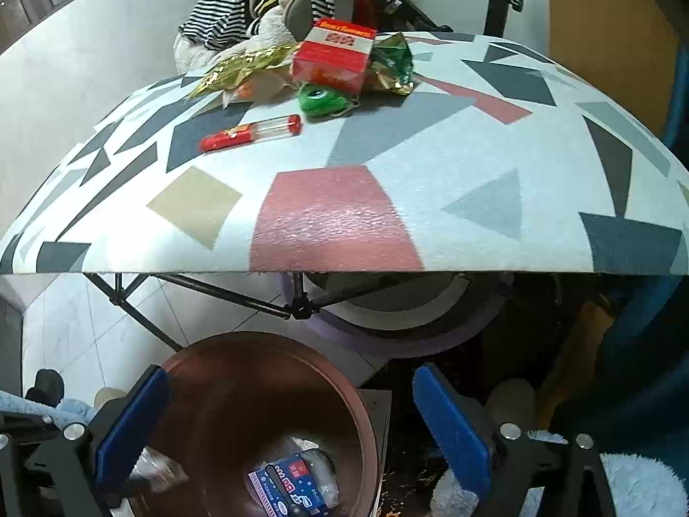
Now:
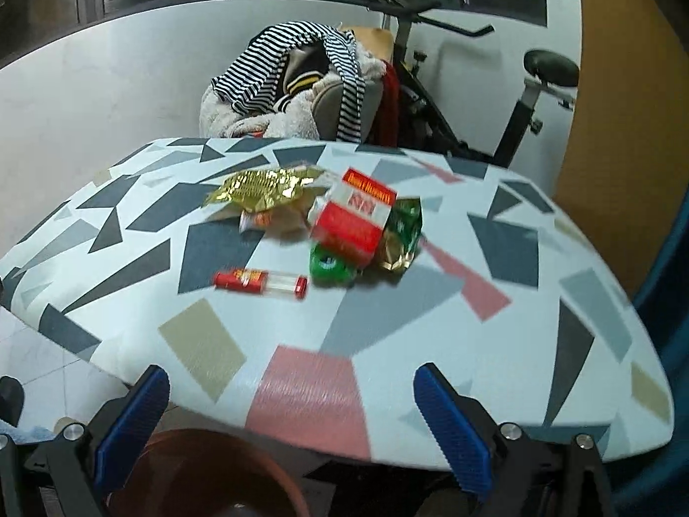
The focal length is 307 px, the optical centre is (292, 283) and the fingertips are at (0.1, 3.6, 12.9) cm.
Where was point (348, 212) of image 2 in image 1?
[327, 45]
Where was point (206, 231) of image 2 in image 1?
[191, 124]
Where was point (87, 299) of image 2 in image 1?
[78, 218]
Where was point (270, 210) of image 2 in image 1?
[250, 78]
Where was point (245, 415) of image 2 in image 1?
[248, 250]
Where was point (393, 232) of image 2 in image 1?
[383, 65]
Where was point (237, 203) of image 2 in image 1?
[217, 89]
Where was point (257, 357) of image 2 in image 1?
[255, 190]
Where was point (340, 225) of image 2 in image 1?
[320, 55]
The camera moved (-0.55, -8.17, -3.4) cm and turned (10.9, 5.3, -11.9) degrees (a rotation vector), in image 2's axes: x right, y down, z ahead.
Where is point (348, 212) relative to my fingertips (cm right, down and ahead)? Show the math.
Same point in image 1: (327, 45)
Lens distortion: too large to triangulate
Depth ~ 26.2 cm
Right of the camera ~ 4.9 cm
Down from the camera ~ -6.3 cm
Offset = (right, down, depth) - fingertips = (4.9, -6.3, 26.2) - (0.1, 3.6, 12.9) = (4.8, -9.9, 13.3) cm
Between the fingers? no
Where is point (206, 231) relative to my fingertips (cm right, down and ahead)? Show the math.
Same point in image 1: (191, 124)
Lens distortion: too large to triangulate
Depth ~ 35.3 cm
Right of the camera ~ -10.4 cm
Down from the camera ~ -6.2 cm
Offset = (right, down, depth) - fingertips = (-10.4, -6.2, 35.3) - (0.1, 3.6, 12.9) = (-10.5, -9.8, 22.4) cm
Between the fingers? no
